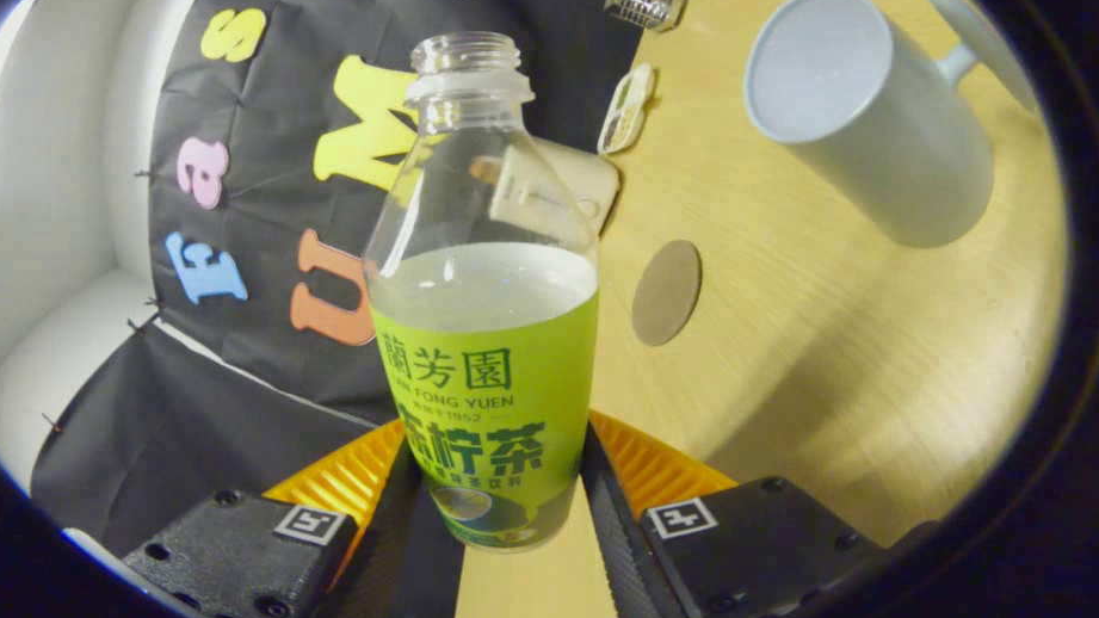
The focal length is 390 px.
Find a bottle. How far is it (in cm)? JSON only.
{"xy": [482, 246], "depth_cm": 8.2}
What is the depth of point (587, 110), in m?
0.719
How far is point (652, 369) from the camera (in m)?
0.333
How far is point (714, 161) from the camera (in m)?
0.334
